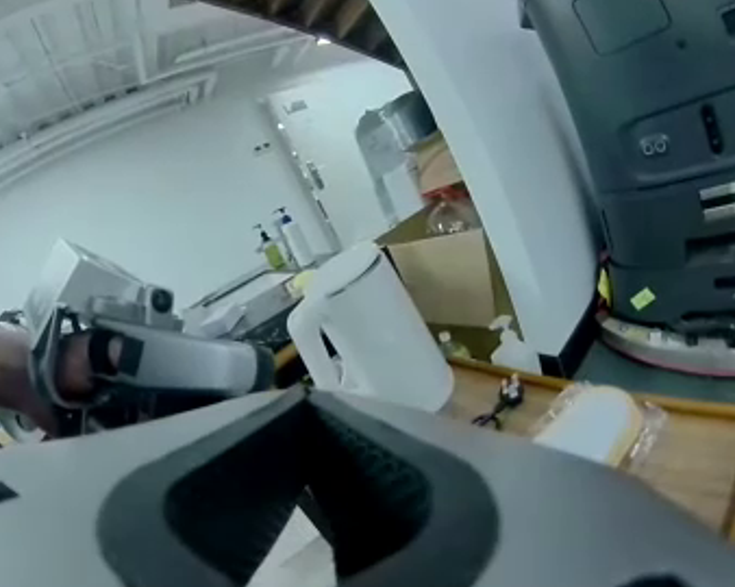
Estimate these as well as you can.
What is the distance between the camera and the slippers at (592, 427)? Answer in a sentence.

From the look of it, the slippers at (592, 427) are 0.33 m from the camera.

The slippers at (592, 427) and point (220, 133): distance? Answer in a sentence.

As the crow flies, the slippers at (592, 427) to point (220, 133) is 3.62 m.

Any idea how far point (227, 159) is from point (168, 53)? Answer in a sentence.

The direct distance between point (227, 159) and point (168, 53) works out to 1.20 m.

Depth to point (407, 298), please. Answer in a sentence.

Relative to the camera, point (407, 298) sits at a depth of 0.49 m.

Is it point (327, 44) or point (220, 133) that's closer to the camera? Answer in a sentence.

The nearer to the camera, of point (327, 44) and point (220, 133), is point (220, 133).

